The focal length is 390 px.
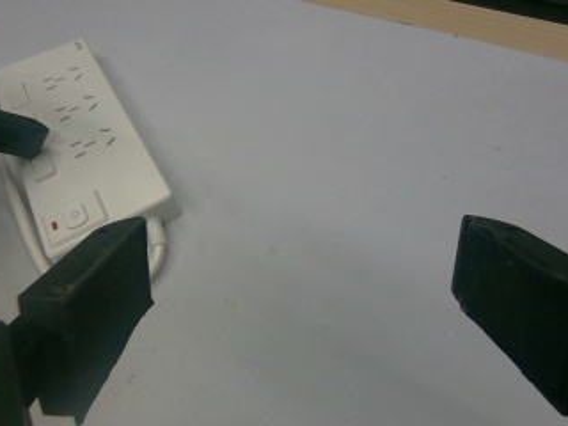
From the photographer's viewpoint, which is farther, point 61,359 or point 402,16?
point 402,16

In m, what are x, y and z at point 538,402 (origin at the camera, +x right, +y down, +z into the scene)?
(0.128, 0.095, 0.199)

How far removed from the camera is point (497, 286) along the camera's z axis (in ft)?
0.277

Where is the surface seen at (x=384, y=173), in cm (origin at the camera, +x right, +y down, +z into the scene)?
(7.1, -2.9, 28.0)

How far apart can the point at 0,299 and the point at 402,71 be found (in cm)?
34.9

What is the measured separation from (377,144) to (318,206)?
0.072m

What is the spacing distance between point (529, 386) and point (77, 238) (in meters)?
0.266

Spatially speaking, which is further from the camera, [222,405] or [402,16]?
[402,16]

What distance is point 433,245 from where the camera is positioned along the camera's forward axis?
24.8 centimetres

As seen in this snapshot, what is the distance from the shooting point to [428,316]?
0.734 feet

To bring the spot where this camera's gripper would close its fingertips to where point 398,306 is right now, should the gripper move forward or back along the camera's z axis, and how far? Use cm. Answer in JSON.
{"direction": "forward", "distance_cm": 11.5}

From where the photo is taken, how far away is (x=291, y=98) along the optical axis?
1.068 feet

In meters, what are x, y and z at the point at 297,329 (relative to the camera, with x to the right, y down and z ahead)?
(0.007, 0.067, 0.222)

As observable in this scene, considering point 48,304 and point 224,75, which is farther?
point 224,75

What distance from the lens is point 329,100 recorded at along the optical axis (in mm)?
323

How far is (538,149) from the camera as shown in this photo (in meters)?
0.286

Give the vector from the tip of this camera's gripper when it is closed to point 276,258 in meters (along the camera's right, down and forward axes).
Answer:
(-0.009, 0.020, 0.134)

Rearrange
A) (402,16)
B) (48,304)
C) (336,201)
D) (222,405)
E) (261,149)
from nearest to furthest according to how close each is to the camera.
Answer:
(48,304) < (222,405) < (336,201) < (261,149) < (402,16)

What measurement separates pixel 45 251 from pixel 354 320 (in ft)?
0.626

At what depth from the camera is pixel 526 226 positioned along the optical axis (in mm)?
253

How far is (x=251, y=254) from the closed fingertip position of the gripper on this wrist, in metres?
0.140

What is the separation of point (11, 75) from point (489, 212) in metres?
0.403

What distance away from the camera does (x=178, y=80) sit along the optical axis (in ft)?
1.136

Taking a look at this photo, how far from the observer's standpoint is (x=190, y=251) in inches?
9.91

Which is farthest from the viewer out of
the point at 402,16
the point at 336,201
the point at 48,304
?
the point at 402,16

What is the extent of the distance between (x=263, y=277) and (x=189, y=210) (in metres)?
0.075

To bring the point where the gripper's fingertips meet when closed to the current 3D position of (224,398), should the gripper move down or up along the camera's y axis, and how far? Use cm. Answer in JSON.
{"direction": "down", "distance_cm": 9.1}
